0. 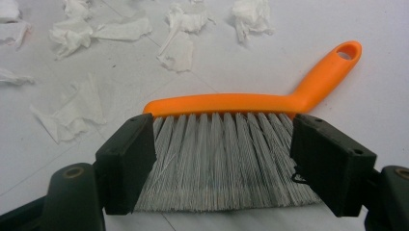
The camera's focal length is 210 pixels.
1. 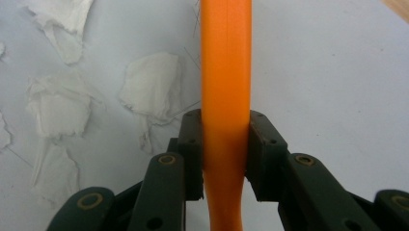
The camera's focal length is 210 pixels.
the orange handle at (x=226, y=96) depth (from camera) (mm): 87
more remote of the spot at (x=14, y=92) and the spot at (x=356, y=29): spot at (x=356, y=29)
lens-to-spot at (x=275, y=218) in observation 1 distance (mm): 169
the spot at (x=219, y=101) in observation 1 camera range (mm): 88
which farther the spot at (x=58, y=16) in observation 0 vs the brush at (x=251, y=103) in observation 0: spot at (x=58, y=16) in observation 0
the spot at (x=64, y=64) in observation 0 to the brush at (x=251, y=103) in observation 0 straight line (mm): 174
